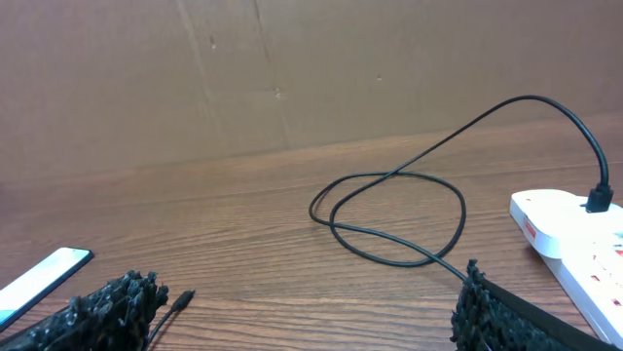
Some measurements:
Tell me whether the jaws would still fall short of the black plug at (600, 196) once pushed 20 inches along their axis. no
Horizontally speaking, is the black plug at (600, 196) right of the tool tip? yes
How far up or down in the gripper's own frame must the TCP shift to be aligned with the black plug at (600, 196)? down: 2.3 inches
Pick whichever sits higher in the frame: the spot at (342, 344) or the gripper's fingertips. the gripper's fingertips
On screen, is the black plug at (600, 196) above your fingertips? yes
